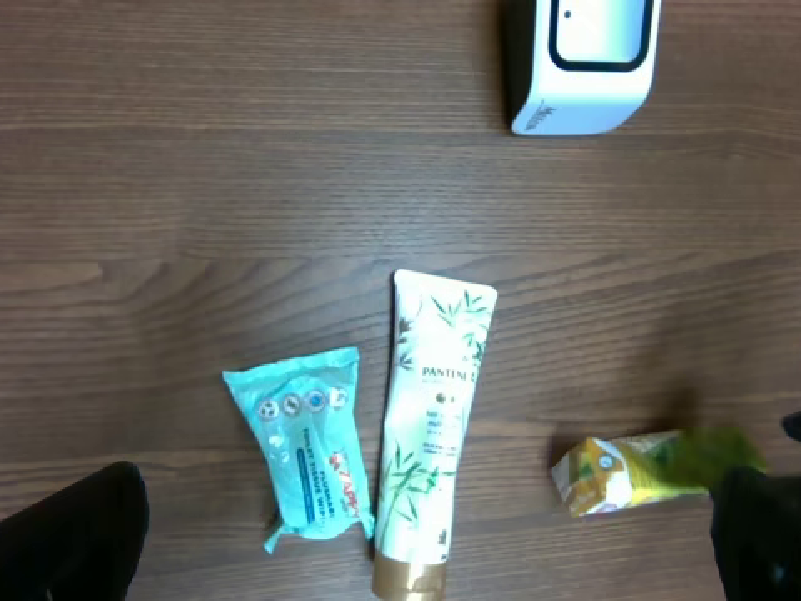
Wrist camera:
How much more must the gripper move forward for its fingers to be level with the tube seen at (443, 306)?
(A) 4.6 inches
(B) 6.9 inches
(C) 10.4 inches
C
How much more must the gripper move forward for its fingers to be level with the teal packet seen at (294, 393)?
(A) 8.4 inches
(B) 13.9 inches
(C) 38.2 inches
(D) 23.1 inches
A
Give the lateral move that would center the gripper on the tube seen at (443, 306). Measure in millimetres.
right by 15 millimetres
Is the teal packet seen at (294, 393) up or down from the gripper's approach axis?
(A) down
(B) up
A
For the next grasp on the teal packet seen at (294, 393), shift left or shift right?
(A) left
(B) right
A
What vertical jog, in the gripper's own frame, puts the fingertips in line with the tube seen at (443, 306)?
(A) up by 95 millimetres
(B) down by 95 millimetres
B
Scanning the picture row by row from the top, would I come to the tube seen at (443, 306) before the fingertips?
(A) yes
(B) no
A
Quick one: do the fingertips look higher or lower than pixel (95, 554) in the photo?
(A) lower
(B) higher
B
